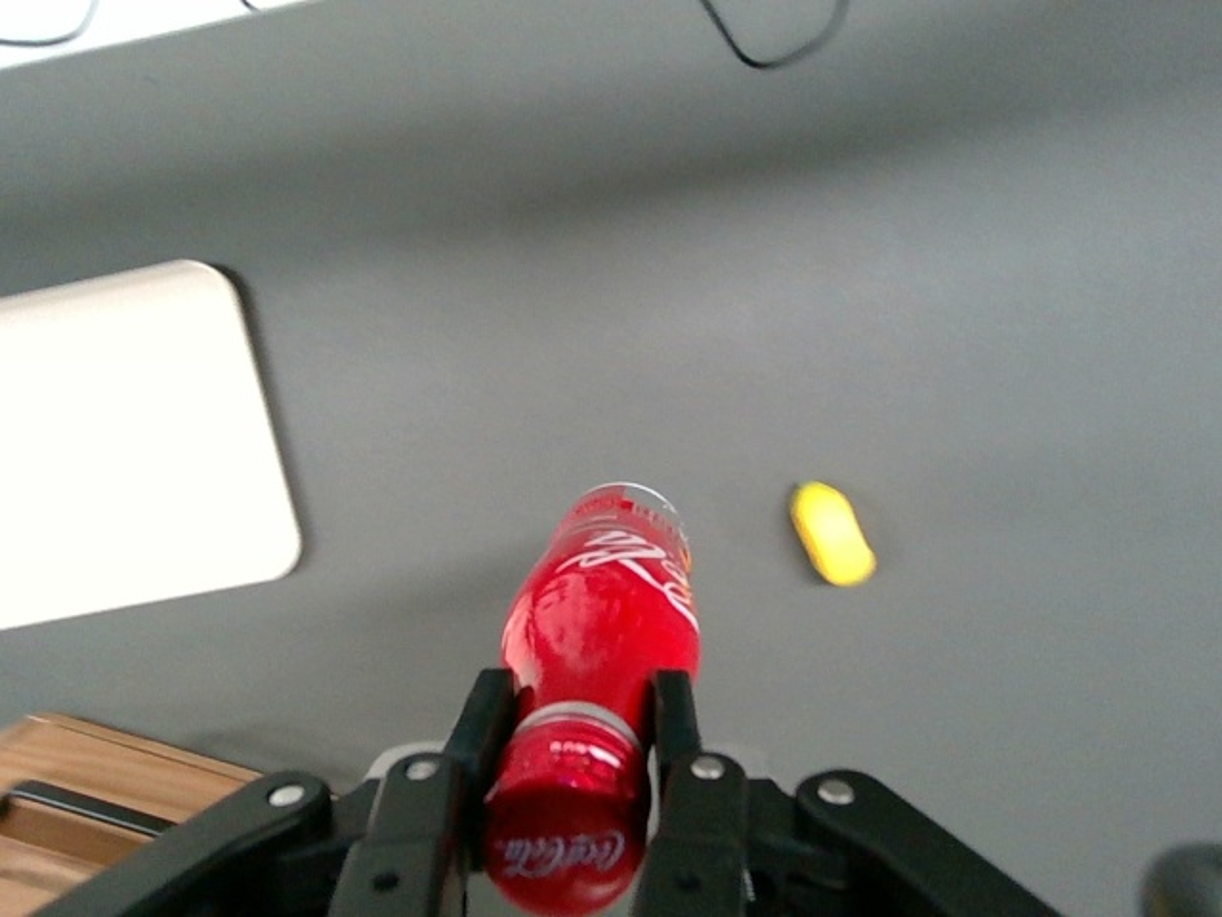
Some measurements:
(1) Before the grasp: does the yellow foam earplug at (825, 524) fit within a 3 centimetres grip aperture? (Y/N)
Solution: N
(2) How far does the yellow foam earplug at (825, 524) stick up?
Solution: Approx. 5.5 centimetres
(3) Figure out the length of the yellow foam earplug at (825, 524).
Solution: Approx. 8.6 centimetres
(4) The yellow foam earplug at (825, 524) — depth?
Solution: Approx. 55.6 centimetres
